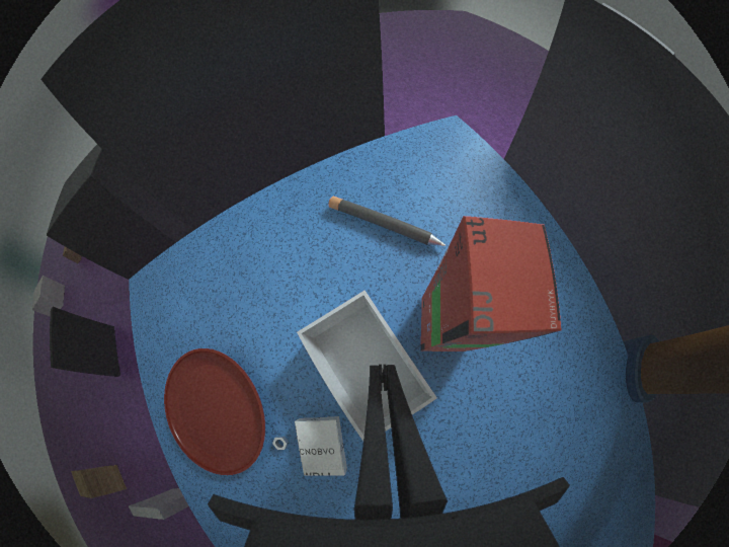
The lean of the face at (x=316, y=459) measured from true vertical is 90°.
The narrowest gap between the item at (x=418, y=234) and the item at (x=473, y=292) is 5 cm.
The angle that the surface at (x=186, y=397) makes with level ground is 0°.
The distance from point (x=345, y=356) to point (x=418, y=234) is 14 cm.
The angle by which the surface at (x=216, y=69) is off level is 90°.
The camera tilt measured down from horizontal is 70°.
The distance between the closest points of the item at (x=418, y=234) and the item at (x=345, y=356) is 8 cm.
